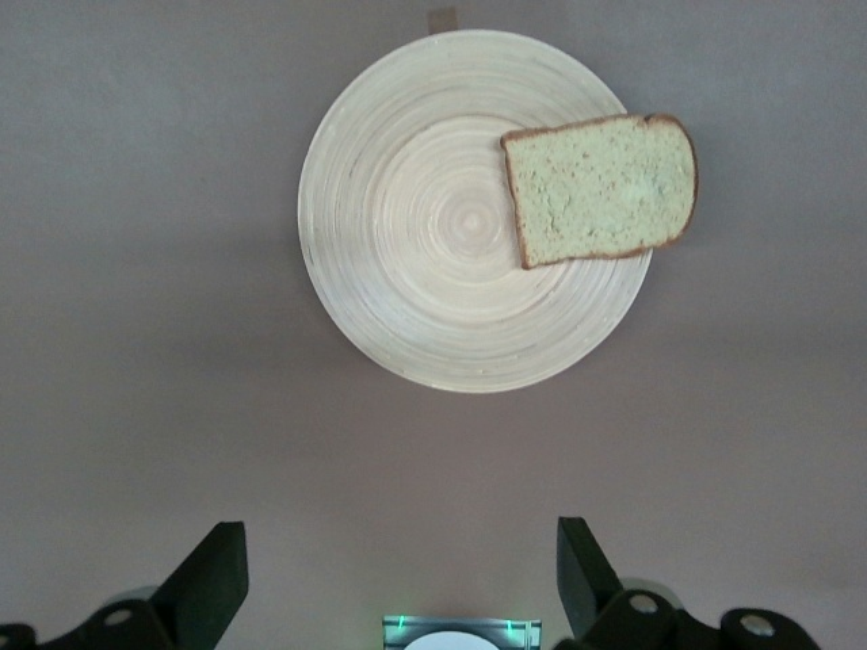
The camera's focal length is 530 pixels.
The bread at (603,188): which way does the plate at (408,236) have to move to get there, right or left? Right
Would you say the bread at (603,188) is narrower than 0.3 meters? Yes
